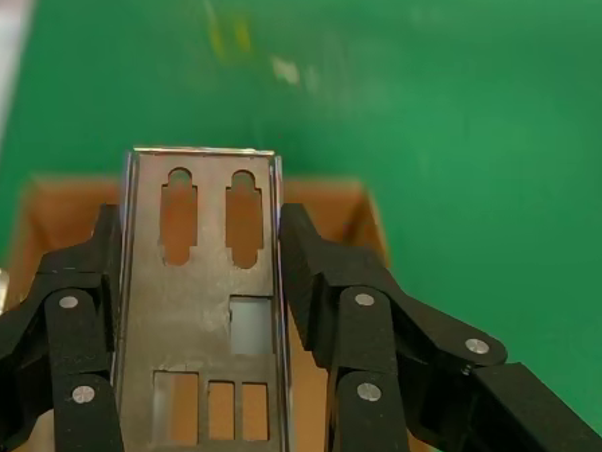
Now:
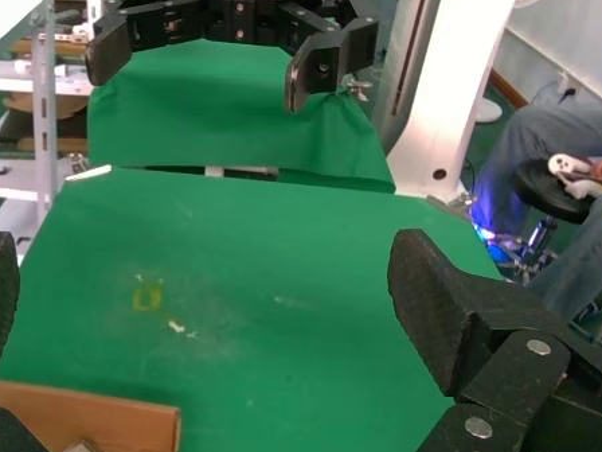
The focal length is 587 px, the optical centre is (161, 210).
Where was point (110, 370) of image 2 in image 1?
[212, 143]
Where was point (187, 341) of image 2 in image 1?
[308, 91]
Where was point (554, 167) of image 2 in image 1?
out of view
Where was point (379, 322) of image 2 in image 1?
[563, 29]
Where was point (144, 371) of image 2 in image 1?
[262, 139]
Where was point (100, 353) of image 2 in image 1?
[189, 121]
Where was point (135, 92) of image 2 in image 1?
out of view
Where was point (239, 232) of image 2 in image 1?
out of view
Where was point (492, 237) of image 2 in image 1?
out of view
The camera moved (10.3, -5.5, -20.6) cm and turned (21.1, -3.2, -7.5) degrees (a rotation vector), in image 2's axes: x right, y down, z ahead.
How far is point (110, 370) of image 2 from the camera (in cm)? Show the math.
Same point in image 1: (212, 143)
Lens distortion: small
Corrected for the turn = (212, 143) rotated by (-21.1, 3.2, 7.5) degrees = (241, 372)
Parallax in x = 241 - 110 = 131 px
Pixels from centre = 241 - 161 = 80 px
Depth = (focal length × move right - pixels from centre × move ahead) / parallax = (587 × 10.3 - 80 × (-20.6)) / 131 = (6046.1 - (-1648)) / 131 = 7694.1 / 131 = 58.7 cm
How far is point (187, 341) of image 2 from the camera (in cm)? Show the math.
Same point in image 1: (308, 91)
Lens distortion: small
Corrected for the turn = (308, 91) rotated by (-21.1, 3.2, 7.5) degrees = (344, 332)
Parallax in x = 344 - 187 = 157 px
Pixels from centre = 344 - 161 = 183 px
Depth = (focal length × move right - pixels from centre × move ahead) / parallax = (587 × 10.3 - 183 × (-20.6)) / 157 = (6046.1 - (-3769.8)) / 157 = 9815.9 / 157 = 62.5 cm
